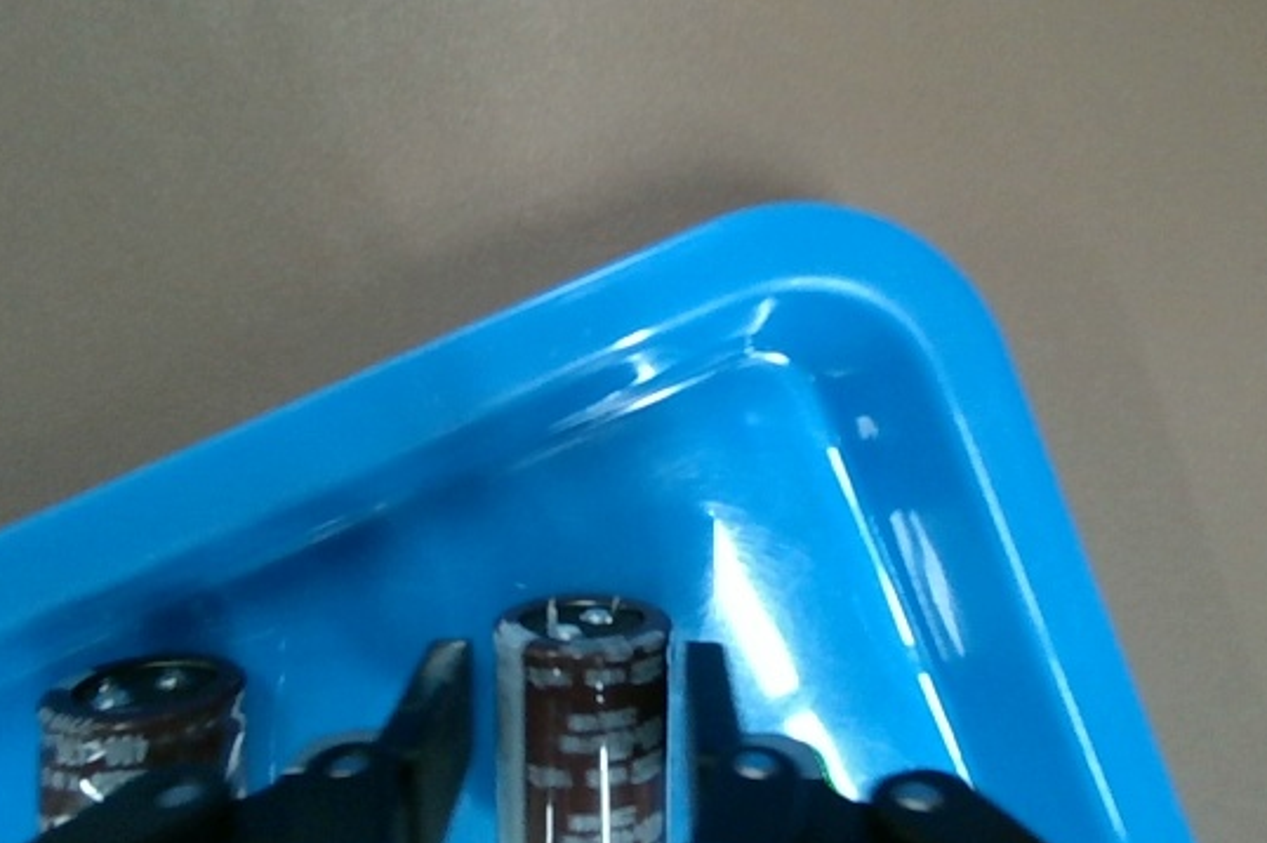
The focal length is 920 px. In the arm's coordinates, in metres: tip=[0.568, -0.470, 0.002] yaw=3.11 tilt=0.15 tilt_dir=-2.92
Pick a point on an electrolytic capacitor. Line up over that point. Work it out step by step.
Electrolytic capacitor: at (582, 790)
Going straight down, the gripper lands at: (574, 729)
Error right in the picture ~ -0.001 m
Error up in the picture ~ 0.004 m
Picture right, in the arm's axes = (cos(yaw), sin(yaw)) = (cos(3.11), sin(3.11)) = (-1.000, 0.032)
Picture up, in the arm's axes = (-sin(yaw), cos(yaw)) = (-0.032, -1.000)
Move = error right * picture right + error up * picture up = -0.001 * (-1.000, 0.032) + 0.004 * (-0.032, -1.000) = (0.001, -0.004) m
Goal = tip + move = (0.568, -0.470) + (0.001, -0.004) = (0.569, -0.474) m
Distance to move = sqrt(0.001**2 + (-0.004)**2) = 0.004 m
Lined up before the move (within 0.02 m)? 0.004 < 0.02, so yes
